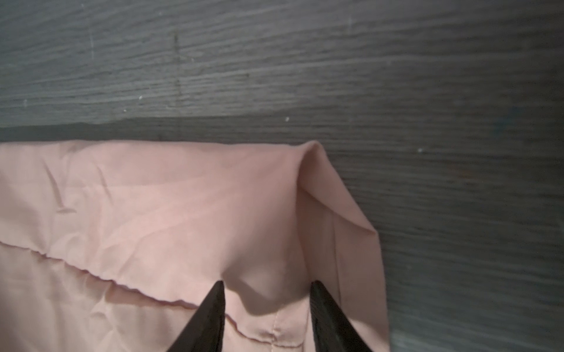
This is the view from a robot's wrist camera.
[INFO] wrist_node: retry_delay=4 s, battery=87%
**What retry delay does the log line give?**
4 s

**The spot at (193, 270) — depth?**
about 101 mm

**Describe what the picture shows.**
A folded piece of light pink fabric lies on a dark grey wood-grain surface, with two black gripper fingertips at the bottom edge.

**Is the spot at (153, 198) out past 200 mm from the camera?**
no

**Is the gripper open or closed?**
The gripper is open, with a gap between its fingers.

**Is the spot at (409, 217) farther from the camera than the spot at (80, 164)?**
no

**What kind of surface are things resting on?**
A dark grey wood-grain surface

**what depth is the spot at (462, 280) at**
about 77 mm

